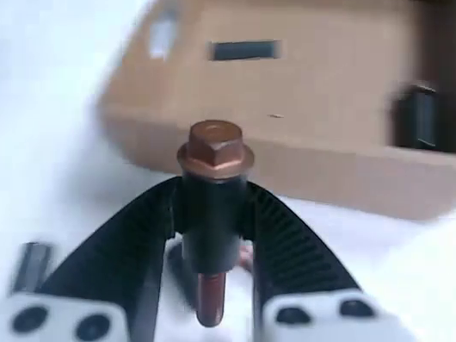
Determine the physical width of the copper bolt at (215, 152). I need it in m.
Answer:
I'd put it at 0.023 m.
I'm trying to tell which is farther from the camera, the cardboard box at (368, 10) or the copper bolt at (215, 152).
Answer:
I think the cardboard box.
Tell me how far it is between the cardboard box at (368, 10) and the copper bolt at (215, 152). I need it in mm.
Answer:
That's roughly 245 mm.
